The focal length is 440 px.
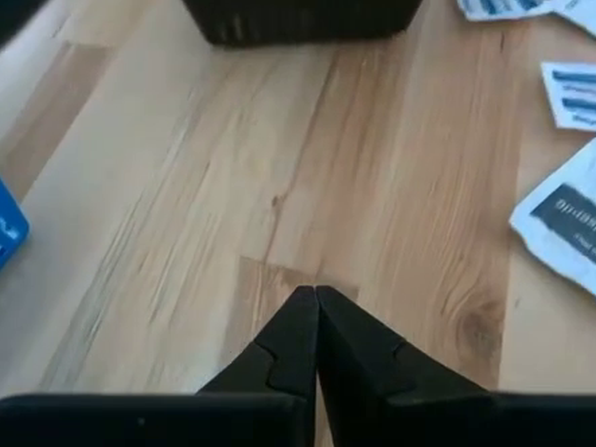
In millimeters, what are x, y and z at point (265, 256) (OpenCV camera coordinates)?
(-11, 11, 145)

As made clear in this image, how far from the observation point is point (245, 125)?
0.565ft

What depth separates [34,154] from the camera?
0.17 m

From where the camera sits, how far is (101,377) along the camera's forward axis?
128 mm

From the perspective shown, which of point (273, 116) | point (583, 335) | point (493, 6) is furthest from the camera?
point (493, 6)

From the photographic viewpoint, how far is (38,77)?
193 millimetres

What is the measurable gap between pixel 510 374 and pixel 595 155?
0.281 feet

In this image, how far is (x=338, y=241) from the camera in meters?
0.15

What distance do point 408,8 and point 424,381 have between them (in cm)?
15.6

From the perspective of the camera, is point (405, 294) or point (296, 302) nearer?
point (296, 302)

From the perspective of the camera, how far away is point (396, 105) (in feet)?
0.57

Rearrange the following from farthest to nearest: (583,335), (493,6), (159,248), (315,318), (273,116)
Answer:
(493,6)
(273,116)
(159,248)
(583,335)
(315,318)

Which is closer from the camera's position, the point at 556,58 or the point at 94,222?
the point at 94,222

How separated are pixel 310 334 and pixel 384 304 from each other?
62mm

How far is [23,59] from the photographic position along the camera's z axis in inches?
7.84

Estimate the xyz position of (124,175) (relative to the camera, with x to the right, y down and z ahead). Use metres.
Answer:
(-0.067, -0.018, 0.164)

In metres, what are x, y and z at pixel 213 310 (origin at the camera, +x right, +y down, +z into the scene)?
(-0.027, 0.028, 0.137)

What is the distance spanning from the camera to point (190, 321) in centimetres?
13.6

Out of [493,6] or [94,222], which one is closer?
[94,222]

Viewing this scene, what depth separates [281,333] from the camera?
77 millimetres

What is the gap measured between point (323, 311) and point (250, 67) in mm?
132

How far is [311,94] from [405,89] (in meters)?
0.04

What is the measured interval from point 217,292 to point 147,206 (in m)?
0.04
